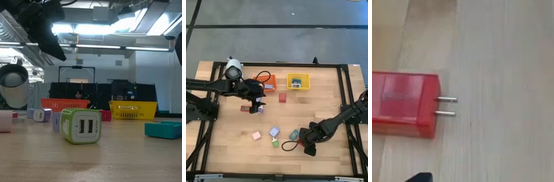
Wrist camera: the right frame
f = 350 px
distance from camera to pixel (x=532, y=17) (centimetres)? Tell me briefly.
Roughly 34.3 cm from the viewpoint.
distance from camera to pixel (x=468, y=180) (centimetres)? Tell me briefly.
Roughly 26.5 cm from the viewpoint.
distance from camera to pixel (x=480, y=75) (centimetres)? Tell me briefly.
Roughly 31.3 cm from the viewpoint.
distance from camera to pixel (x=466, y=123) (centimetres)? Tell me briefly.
Roughly 29.0 cm from the viewpoint.
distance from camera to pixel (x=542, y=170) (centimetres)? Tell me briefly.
Roughly 26.7 cm from the viewpoint.
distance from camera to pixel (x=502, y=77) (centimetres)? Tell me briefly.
Roughly 31.0 cm from the viewpoint.
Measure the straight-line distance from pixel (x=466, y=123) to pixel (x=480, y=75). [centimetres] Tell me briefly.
Roughly 4.8 cm in a straight line.
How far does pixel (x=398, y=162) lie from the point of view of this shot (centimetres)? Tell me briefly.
I'd estimate 27.5 cm.
